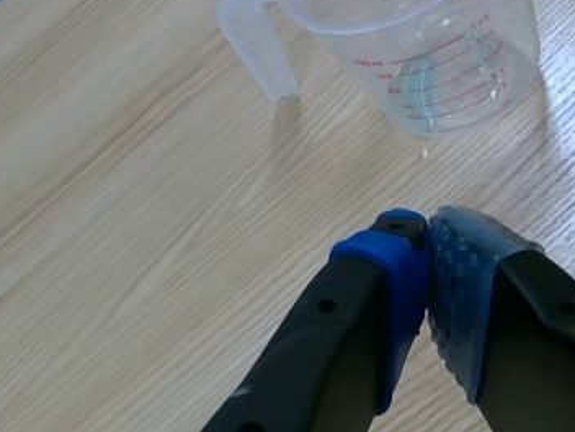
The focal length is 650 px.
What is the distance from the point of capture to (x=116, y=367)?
0.30m

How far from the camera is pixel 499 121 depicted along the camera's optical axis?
269 millimetres

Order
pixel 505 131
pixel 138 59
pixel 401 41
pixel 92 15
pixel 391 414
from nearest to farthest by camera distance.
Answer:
pixel 401 41 < pixel 391 414 < pixel 505 131 < pixel 138 59 < pixel 92 15

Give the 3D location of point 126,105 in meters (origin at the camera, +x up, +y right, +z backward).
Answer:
(0.064, -0.092, -0.387)

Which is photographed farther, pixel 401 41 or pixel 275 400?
pixel 401 41

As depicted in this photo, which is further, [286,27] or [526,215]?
[286,27]

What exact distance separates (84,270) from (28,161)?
0.10 meters

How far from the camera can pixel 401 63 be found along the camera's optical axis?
220 millimetres

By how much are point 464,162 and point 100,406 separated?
0.627 ft

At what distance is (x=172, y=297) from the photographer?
1.001 ft

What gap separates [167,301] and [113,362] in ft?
0.12

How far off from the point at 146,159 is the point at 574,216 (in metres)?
0.22

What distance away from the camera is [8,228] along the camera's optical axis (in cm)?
38.0

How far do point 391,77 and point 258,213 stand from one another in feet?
0.34

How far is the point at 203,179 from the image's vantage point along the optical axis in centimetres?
33.2

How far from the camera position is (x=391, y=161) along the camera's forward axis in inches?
11.20

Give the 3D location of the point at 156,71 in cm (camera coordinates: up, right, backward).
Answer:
(8.5, -7.6, -39.0)

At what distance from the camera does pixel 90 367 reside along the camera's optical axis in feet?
1.01

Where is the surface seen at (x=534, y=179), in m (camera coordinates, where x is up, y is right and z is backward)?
(0.015, 0.100, -0.249)

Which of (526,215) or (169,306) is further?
(169,306)

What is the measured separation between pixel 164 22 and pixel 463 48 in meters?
0.24

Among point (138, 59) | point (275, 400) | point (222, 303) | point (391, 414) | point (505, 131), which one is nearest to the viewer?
point (275, 400)

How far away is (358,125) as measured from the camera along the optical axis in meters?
0.30
